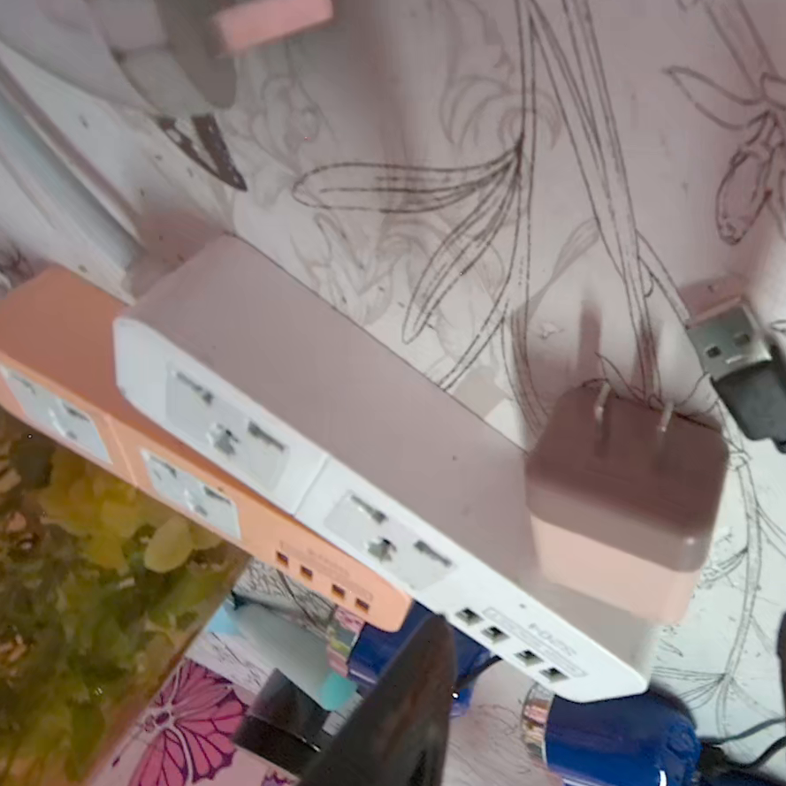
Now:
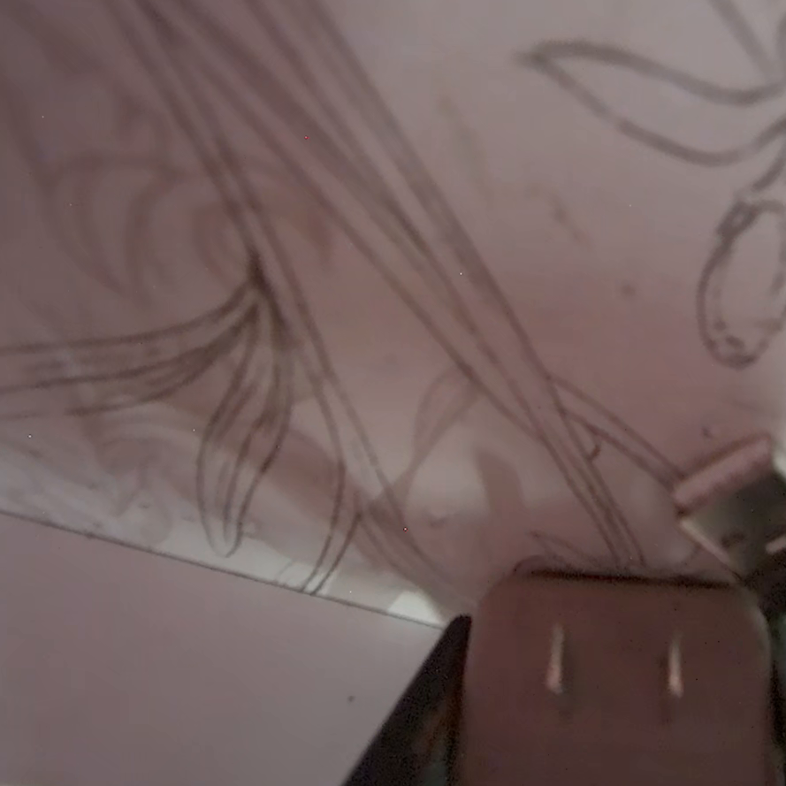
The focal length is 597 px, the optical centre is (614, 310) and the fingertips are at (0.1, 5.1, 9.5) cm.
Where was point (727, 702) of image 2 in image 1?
[691, 472]
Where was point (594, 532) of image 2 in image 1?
[636, 364]
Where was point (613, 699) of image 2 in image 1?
[628, 453]
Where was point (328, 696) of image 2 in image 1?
[442, 450]
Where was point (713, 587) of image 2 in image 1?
[703, 425]
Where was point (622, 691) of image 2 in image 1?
[634, 450]
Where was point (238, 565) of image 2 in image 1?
[409, 353]
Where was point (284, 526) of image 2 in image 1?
[453, 322]
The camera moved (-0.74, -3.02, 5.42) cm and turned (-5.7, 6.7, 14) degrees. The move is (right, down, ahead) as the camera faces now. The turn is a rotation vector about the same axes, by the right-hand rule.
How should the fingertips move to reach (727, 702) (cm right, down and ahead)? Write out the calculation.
Same point in image 1: (691, 472)
Lens distortion: small
Corrected for the turn = (691, 472) rotated by (5.7, -6.7, -14) degrees = (649, 395)
Parallax in y = 395 - 702 = -307 px
Pixels from centre = 395 - 310 = 85 px
Depth = (focal length × move down - pixels from centre × move ahead) / parallax = (597 × (-3.02) - 85 × 5.42) / (-307) = (-1802.94 - 460.7) / (-307) = -2263.64 / (-307) = 7.4 cm
Right of the camera ≈ 1.4 cm
Down from the camera ≈ 4.5 cm
Offset = (right, down, depth) - fingertips = (1.4, 4.5, 7.4) - (0.1, 5.1, 9.5) = (1.3, -0.6, -2.1) cm
Between the fingers? maybe
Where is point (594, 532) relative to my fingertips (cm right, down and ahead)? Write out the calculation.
Same point in image 1: (636, 364)
Lens distortion: small
Corrected for the turn = (636, 364) rotated by (5.7, -6.7, -14) degrees = (572, 307)
Parallax in y = 307 - 532 = -225 px
Pixels from centre = 307 - 310 = -3 px
Depth = (focal length × move down - pixels from centre × move ahead) / parallax = (597 × (-3.02) - (-3) × 5.42) / (-225) = (-1802.94 - (-16.26)) / (-225) = -1786.68 / (-225) = 7.9 cm
Right of the camera ≈ -0.3 cm
Down from the camera ≈ 2.7 cm
Offset = (right, down, depth) - fingertips = (-0.3, 2.7, 7.9) - (0.1, 5.1, 9.5) = (-0.4, -2.4, -1.6) cm
Between the fingers? no
